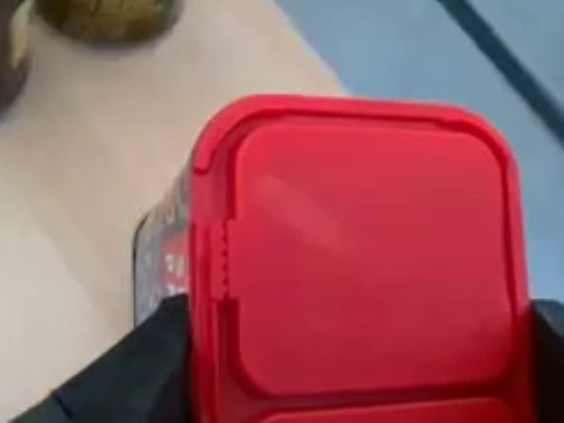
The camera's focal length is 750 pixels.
Point (199,300) and point (316,3): which of them is farther from the lens?
Answer:
point (316,3)
What's the distance between the red-lidded tin located at (360,341) and point (537,145), in inches? Leave out the unit.
Answer:
59.6
So is the red-lidded tin located at (360,341) further from the camera than 5 in, would you say?
Answer:
Nope.
Given point (452,141) and point (74,129), return the one closer to the camera.
Answer:
point (452,141)
Could you estimate how far point (537,145) is from the camera, in inches? Leave out the unit.
Answer:
59.4
Give me the range from the camera to point (429,385). In inches, please. Leave out the unit.
Answer:
3.7
Camera distance of point (332,127), in inches? Leave out the unit.
Answer:
3.8
